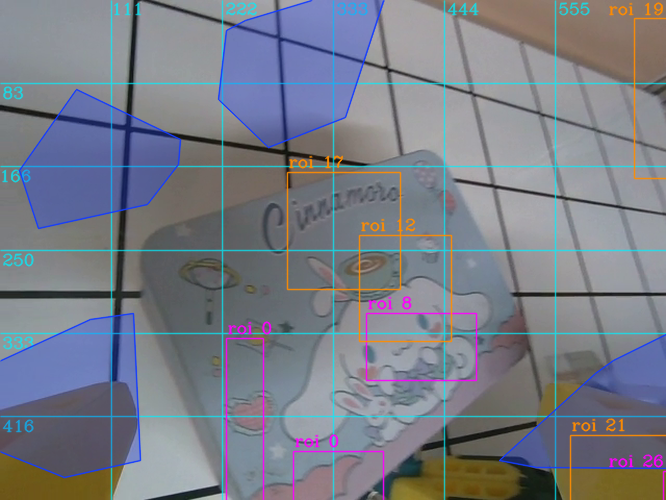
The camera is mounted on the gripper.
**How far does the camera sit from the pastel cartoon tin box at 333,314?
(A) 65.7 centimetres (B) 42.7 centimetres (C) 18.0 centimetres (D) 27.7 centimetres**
(C)

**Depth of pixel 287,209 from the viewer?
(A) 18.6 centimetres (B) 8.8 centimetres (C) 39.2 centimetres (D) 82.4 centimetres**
(A)

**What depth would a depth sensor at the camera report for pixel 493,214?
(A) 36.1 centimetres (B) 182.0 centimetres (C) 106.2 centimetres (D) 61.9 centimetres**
(A)

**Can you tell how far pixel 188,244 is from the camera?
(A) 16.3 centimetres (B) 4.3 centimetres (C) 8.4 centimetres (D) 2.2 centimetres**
(A)

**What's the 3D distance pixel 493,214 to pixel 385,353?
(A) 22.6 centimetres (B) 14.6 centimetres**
(A)

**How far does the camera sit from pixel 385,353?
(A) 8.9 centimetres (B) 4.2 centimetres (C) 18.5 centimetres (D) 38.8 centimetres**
(C)

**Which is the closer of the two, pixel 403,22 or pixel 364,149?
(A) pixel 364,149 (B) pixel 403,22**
(A)

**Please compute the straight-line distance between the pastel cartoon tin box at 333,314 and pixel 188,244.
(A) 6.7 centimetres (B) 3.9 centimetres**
(A)

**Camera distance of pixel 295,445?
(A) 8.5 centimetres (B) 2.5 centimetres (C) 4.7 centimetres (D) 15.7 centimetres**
(D)

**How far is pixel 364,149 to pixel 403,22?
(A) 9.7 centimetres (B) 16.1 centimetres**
(B)

